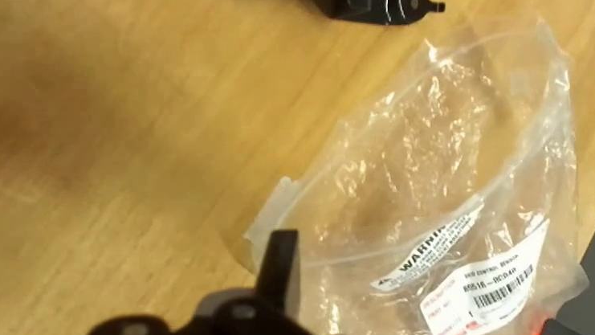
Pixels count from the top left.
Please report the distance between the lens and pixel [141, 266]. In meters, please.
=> Around 0.288 meters.
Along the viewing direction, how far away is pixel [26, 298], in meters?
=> Close to 0.261 meters.
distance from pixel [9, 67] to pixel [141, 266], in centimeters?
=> Straight line: 10.2 centimeters.
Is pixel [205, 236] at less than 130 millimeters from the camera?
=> no
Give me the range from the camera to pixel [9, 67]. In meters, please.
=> 0.252 meters from the camera.
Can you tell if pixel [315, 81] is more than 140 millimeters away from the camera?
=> yes
